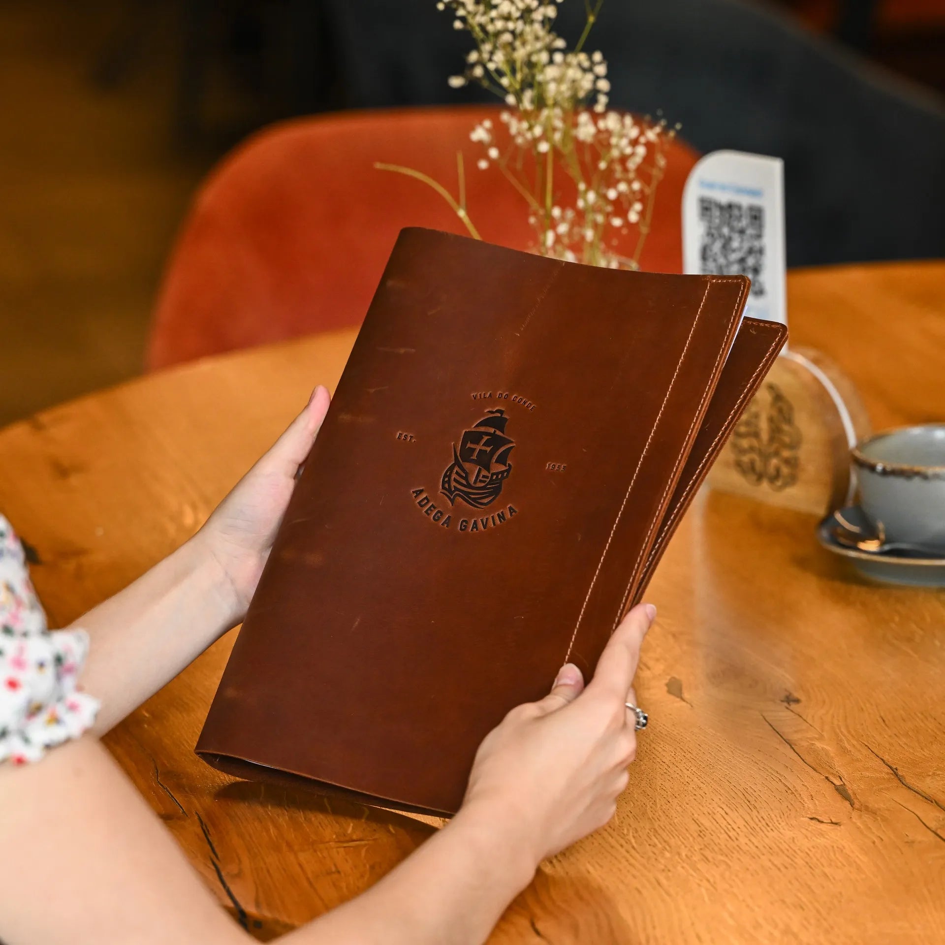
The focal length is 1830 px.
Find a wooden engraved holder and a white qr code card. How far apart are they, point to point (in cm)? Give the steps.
Wooden engraved holder: at (795, 437), depth ≈ 115.9 cm
White qr code card: at (737, 225), depth ≈ 117.9 cm
Gap across the image ≈ 14.1 cm
Depth gap = 117.9 - 115.9 = 2.0 cm
Total distance = √(gap across the image² + depth gap²) = √(14.1² + 2.0²) = 14.2 cm
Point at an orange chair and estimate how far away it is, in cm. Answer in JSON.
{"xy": [336, 227], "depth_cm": 170.7}
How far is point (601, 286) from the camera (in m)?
0.97
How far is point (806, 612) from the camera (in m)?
1.07
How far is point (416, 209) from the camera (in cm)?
172.4
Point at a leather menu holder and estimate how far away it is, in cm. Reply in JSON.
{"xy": [475, 508], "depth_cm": 94.2}
